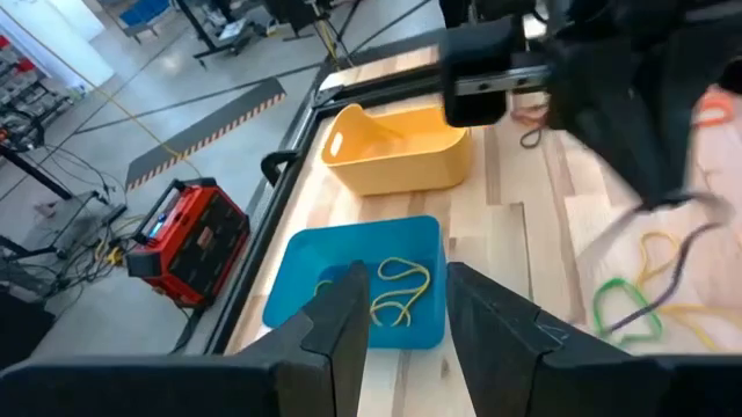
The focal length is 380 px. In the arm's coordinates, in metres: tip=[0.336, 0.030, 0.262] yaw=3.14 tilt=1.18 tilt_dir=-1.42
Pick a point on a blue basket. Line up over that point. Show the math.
Blue basket: pixel (362, 246)
Where the gripper would land: below the picture
Gap right in the picture ~ -0.111 m
Gap up in the picture ~ 0.231 m
Picture right, in the arm's axes = (cos(yaw), sin(yaw)) = (cos(3.14), sin(3.14)) = (-1.000, 0.002)
Picture up, in the arm's axes = (-sin(yaw), cos(yaw)) = (-0.002, -1.000)
Move = gap right * picture right + gap up * picture up = -0.111 * (-1.000, 0.002) + 0.231 * (-0.002, -1.000) = (0.111, -0.231) m
Goal = tip + move = (0.336, 0.030) + (0.111, -0.231) = (0.447, -0.201) m
Length of the move = sqrt(0.111**2 + (-0.231)**2) = 0.256 m
Lined up before the move (within 0.02 m)? 0.256 >= 0.02, so no
